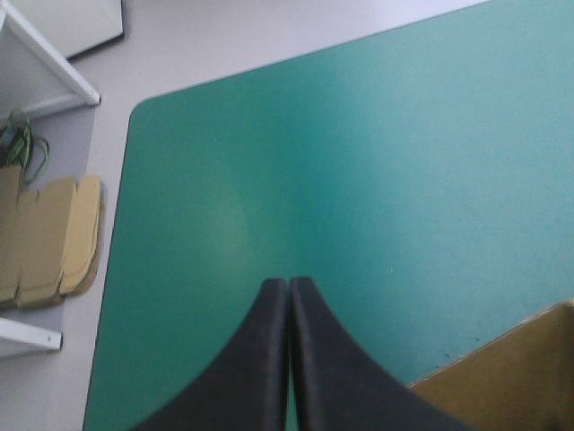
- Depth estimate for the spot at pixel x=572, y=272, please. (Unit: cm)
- 38.5 centimeters
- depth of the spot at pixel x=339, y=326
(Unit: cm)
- 9.0 centimeters
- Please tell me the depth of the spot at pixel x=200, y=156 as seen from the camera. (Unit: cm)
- 58.8 centimeters
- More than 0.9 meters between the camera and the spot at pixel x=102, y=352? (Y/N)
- N
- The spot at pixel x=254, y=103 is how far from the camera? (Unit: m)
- 0.603 meters
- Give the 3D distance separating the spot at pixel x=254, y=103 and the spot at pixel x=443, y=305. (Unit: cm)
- 35.1 centimeters
